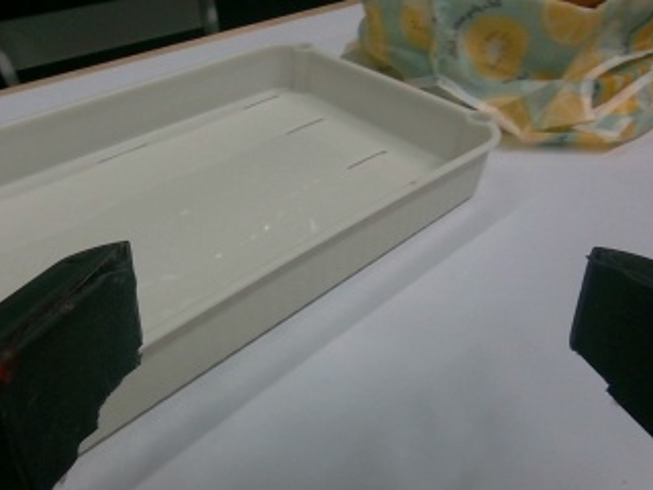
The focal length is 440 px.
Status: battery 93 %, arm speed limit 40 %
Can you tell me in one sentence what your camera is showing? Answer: An empty-looking off-white tray sits on a white table between the dark fingers of my gripper, with a pale green bag patterned with yellow fruit behind it.
What's the straight distance from the bag at pixel (533, 62) over to the spot at (260, 290)? [m] Return JSON. Answer: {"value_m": 0.258}
The spot at (260, 290) and the bag at pixel (533, 62): which one is nearer to the camera? Return JSON. Answer: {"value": "spot at (260, 290)"}
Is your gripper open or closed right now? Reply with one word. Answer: Open
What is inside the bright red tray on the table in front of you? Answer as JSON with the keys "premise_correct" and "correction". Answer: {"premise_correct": false, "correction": "The tray is off-white, not bright red, and no objects can be seen in the part of it that is in view."}
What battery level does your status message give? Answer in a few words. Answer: Battery at 93 %
